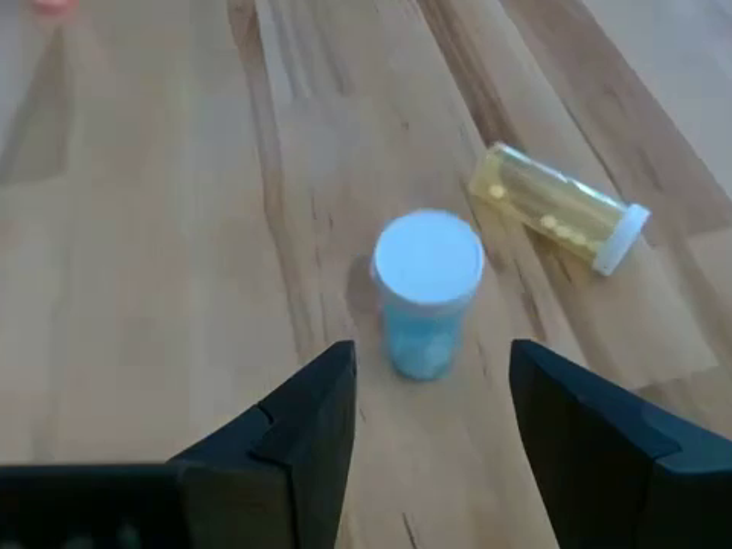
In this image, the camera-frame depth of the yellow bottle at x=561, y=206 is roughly 18 centimeters.
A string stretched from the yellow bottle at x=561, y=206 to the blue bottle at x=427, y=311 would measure 10 centimeters.
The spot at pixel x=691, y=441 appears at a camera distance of 6 centimeters.
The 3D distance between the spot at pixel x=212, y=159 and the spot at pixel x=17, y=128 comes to 10 centimeters.
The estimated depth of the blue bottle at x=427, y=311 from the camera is 11 centimeters.
